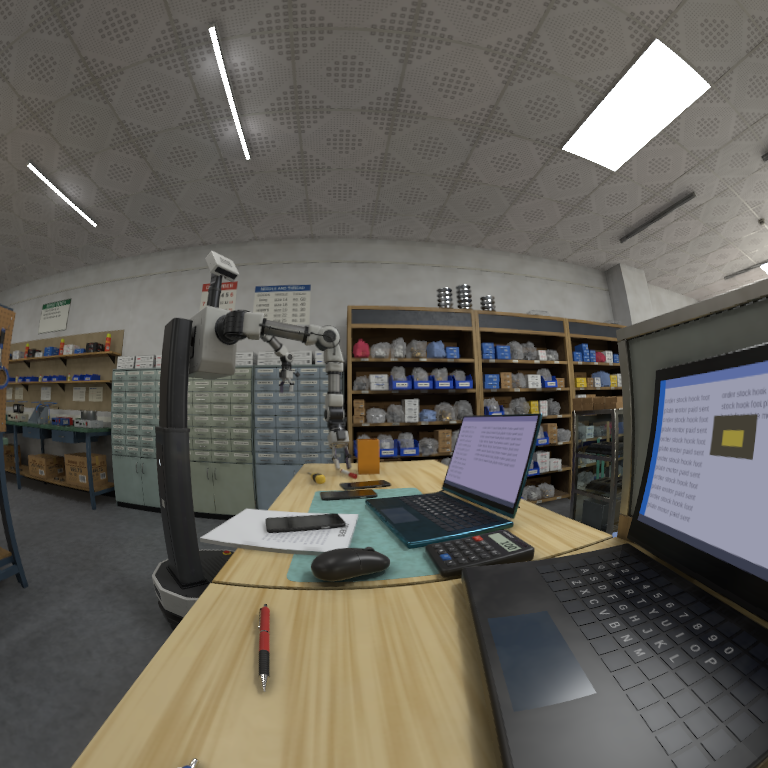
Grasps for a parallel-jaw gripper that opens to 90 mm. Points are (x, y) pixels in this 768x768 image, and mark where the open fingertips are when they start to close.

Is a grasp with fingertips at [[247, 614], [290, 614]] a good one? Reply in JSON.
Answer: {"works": false, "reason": "off_balance"}

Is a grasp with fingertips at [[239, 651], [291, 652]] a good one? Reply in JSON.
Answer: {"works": true}

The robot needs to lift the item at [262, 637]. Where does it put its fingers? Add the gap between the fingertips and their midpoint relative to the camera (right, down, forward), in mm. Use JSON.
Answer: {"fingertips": [[249, 644], [281, 643]], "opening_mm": 32, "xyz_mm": [-111, 244, 225]}

